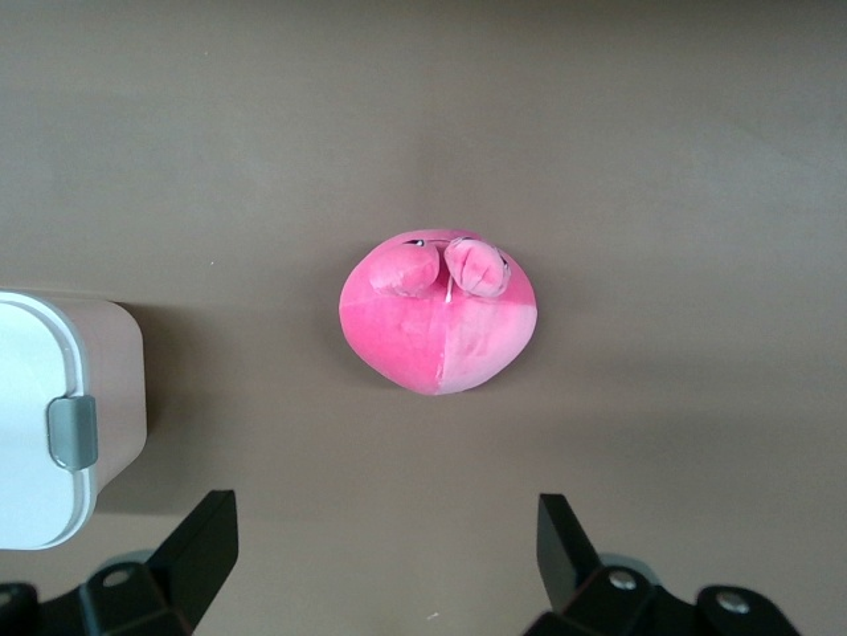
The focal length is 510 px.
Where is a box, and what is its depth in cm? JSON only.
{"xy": [72, 358], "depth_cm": 43.4}
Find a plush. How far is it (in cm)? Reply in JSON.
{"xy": [437, 308], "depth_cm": 42.7}
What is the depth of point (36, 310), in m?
0.43
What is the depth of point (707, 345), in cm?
55.9
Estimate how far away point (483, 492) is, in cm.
59.2
